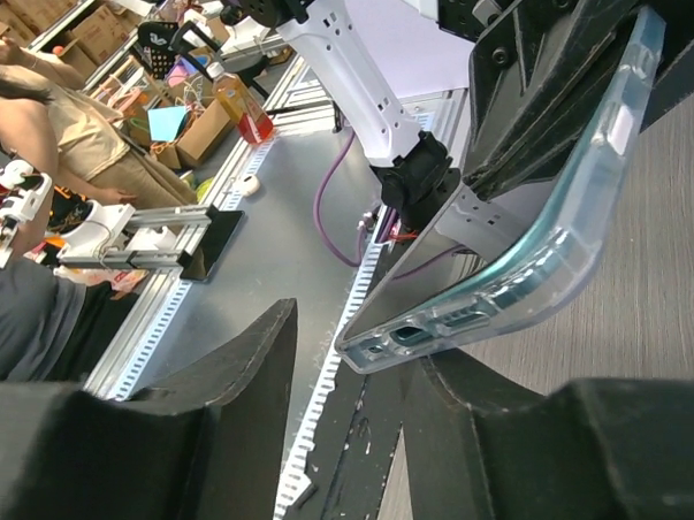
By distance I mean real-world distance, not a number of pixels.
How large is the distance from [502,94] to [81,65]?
4008 millimetres

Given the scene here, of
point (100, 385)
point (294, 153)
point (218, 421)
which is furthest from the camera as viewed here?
point (294, 153)

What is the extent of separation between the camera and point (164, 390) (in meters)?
0.074

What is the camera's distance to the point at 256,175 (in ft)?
3.104

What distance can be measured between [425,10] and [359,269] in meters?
0.408

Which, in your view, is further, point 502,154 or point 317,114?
point 317,114

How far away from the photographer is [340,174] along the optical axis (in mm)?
827

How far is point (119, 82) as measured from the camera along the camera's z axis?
3.053 metres

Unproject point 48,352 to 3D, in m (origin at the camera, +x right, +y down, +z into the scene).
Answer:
(-0.623, 0.193, 0.939)

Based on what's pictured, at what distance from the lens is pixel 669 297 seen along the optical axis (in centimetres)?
45.9

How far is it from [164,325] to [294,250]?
10.53 inches

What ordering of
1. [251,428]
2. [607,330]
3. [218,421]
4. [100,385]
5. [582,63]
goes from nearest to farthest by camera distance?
[218,421] < [251,428] < [582,63] < [607,330] < [100,385]

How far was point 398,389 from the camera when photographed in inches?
20.77

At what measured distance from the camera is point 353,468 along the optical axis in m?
0.496

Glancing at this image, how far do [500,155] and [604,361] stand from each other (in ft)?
1.230

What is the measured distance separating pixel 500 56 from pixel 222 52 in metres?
1.449

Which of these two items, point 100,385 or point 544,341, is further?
point 100,385

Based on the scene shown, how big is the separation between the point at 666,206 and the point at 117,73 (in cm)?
346.4

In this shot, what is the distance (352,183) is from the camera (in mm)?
798

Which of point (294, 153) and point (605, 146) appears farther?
point (294, 153)

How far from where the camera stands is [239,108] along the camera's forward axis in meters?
0.951

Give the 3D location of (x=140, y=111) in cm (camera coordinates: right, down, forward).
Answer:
(-133.2, -96.4, 289.8)

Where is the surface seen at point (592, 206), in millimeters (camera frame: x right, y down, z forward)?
(47, -10, 85)
